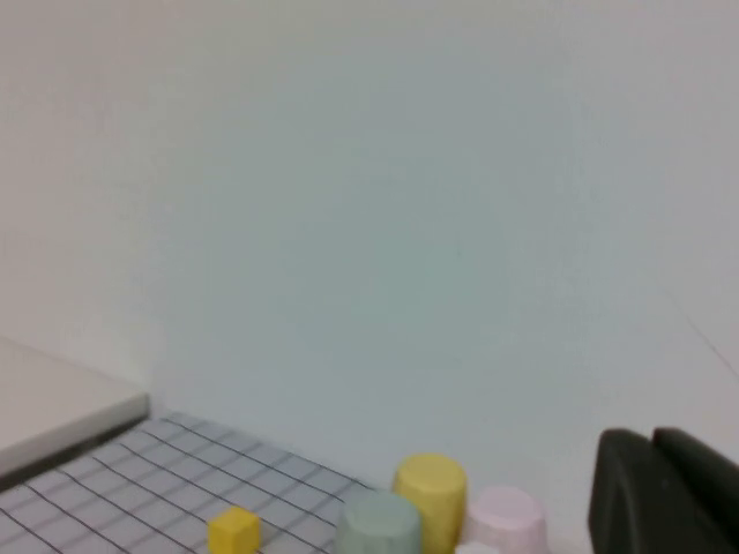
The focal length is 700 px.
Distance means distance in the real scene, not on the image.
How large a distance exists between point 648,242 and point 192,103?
1.533ft

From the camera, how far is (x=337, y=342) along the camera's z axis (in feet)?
2.322

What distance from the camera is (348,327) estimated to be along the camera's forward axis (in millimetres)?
696

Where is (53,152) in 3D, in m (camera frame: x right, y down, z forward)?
(-0.380, -0.166, 0.873)

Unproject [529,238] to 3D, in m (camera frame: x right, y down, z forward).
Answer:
(0.139, -0.040, 0.575)

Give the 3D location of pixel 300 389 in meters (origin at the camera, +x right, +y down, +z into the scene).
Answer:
(-0.064, 0.111, 0.750)

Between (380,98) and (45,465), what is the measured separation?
534 mm

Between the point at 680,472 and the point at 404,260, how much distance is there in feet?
1.793

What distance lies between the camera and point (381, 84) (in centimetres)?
60.8

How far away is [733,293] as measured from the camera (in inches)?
20.05

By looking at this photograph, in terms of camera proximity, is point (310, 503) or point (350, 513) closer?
point (350, 513)

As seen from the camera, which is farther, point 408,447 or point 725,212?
point 408,447

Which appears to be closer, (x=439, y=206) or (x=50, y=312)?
(x=439, y=206)

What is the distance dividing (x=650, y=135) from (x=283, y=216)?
348mm

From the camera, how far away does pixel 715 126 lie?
1.594 ft

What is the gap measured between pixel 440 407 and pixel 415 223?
7.07 inches

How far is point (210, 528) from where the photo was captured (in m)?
0.601

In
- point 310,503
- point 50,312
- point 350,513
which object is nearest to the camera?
point 350,513

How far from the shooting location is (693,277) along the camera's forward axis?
52.1 centimetres

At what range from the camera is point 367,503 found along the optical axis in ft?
1.578

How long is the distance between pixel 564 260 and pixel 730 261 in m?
0.118

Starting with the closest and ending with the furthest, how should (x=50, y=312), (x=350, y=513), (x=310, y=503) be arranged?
(x=350, y=513) < (x=310, y=503) < (x=50, y=312)

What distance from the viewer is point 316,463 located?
758 mm
